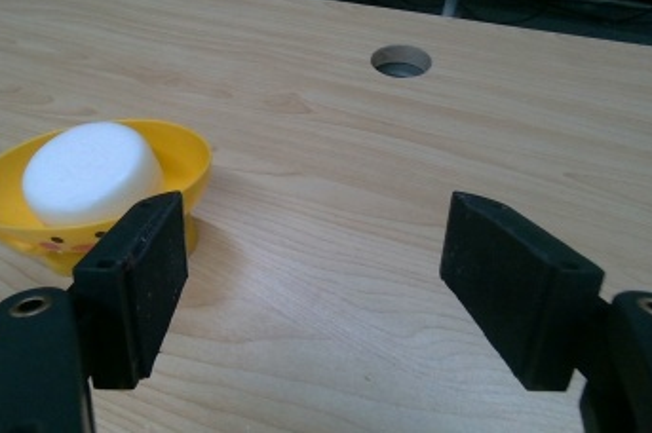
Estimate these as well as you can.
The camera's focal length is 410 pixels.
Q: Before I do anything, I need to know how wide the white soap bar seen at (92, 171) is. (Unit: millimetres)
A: Looks like 61 millimetres.
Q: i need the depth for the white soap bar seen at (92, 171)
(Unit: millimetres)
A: About 197 millimetres from the camera.
